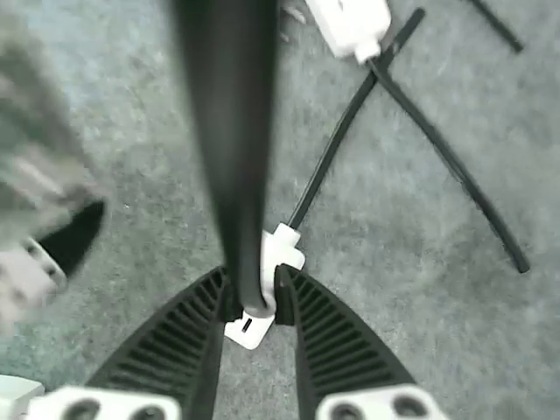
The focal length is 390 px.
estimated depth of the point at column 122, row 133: 8.2 inches
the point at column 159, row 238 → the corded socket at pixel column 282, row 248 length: 2.6 inches
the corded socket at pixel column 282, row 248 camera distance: 7.2 inches
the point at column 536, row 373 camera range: 7.3 inches
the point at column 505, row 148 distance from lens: 7.7 inches
